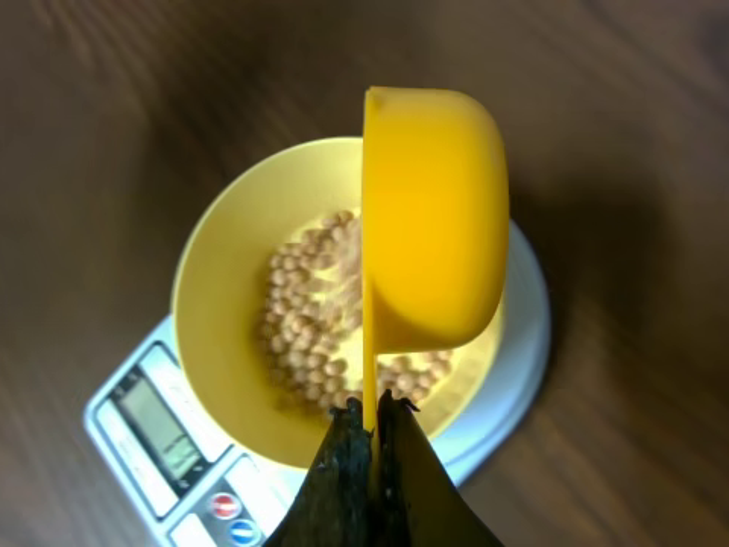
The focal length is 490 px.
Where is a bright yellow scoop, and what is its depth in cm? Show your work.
Pixel: (435, 173)
Opposite edges: (363, 259), (504, 259)
Size in the image = 504 - 363 = 141 px
Real size ~ 2.8 cm
Depth = focal length * real size / size in the image = 490 * 2.8 / 141 = 9.7 cm
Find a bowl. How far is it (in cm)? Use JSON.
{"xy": [299, 184], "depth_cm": 20.4}
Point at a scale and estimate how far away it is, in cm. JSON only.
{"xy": [213, 494], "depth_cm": 22.5}
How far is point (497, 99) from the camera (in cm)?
27.3
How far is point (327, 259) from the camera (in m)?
0.210
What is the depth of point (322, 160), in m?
0.195
